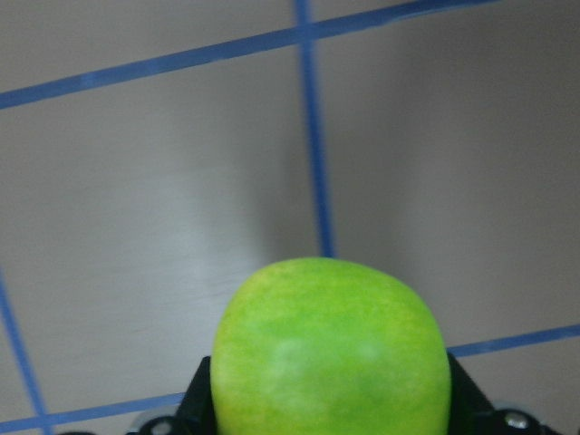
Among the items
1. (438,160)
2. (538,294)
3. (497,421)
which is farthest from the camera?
(538,294)

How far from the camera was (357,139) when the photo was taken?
0.924 feet

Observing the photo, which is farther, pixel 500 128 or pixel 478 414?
pixel 500 128

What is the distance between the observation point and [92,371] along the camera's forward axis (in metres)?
0.33

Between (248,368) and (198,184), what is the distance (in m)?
0.18

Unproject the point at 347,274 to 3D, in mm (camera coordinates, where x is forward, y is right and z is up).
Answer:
(156, 18, -21)

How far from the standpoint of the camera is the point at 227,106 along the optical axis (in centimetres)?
27.6

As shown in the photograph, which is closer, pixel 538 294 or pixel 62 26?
pixel 62 26

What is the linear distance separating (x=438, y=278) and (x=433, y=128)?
109 mm

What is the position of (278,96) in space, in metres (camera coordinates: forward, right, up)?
(0.274, -0.012, 0.078)

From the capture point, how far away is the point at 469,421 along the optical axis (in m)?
0.12

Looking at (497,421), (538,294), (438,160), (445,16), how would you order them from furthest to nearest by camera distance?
(538,294) > (438,160) > (445,16) > (497,421)

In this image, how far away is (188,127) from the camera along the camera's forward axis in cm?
28.0

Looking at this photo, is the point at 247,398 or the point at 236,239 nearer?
the point at 247,398

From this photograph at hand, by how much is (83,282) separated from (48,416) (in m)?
0.13

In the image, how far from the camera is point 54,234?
302 millimetres

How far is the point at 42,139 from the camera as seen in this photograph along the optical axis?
283 mm

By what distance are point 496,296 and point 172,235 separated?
0.24 metres

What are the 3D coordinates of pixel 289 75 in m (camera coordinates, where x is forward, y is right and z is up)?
(0.270, -0.005, 0.090)

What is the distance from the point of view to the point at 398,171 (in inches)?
11.33

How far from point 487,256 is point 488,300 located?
0.04 meters

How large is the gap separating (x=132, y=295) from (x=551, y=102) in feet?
1.05

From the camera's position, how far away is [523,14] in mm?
258
